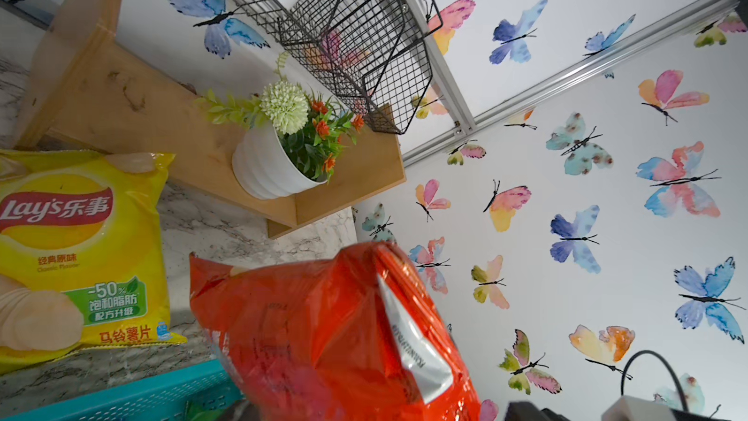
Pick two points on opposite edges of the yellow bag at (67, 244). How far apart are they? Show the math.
True span ≈ 18.5 cm
Edges: (66, 355), (68, 151)
Span in the image = √((68 - 66)² + (355 - 151)²) = 204 px
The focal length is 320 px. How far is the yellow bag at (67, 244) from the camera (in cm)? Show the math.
Depth = focal length × true span / span in the image = 320 × 18.5 / 204 = 29.0 cm
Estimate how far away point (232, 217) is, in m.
0.56
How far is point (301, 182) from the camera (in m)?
0.47
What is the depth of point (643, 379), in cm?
64.2
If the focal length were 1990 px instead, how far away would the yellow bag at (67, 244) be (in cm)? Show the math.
Depth = focal length × true span / span in the image = 1990 × 18.5 / 204 = 180.5 cm
